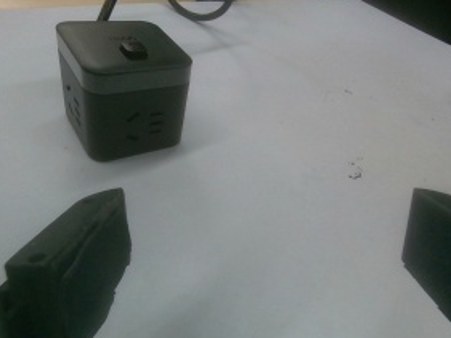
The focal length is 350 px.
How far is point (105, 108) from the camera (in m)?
0.177
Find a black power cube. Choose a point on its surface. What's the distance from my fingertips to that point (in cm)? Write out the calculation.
Where the fingertips would meet: at (262, 209), depth: about 11.4 cm
Black power cube: at (125, 64), depth: about 17.2 cm
Ahead = object depth - fingertip depth = 17.2 - 11.4 = 5.8 cm
Right of the fingertips: about -6.3 cm
Down from the fingertips: about -6.8 cm
Distance = sqrt(ahead^2 + right^2 + down^2) = sqrt(5.8^2 + (-6.3)^2 + (-6.8)^2) = 10.9 cm
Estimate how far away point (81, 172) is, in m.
0.192
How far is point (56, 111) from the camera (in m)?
0.224
